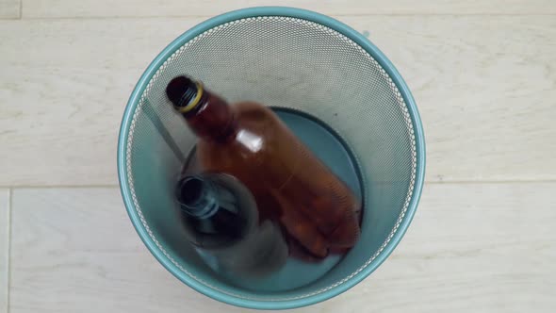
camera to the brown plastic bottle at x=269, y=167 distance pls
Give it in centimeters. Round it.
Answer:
The camera is separated from the brown plastic bottle at x=269, y=167 by 80 centimeters.
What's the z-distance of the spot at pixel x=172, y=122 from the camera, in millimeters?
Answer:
The z-distance from the camera to the spot at pixel x=172, y=122 is 811 millimeters.
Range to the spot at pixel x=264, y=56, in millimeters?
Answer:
The spot at pixel x=264, y=56 appears at a camera distance of 838 millimeters.
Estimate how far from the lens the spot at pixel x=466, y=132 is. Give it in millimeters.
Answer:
In camera coordinates, the spot at pixel x=466, y=132 has a depth of 940 millimeters.
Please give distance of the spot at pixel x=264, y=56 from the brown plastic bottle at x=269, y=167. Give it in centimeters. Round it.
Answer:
Measured in 3D, the distance from the spot at pixel x=264, y=56 to the brown plastic bottle at x=269, y=167 is 12 centimeters.
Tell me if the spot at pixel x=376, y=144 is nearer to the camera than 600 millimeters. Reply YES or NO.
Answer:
NO
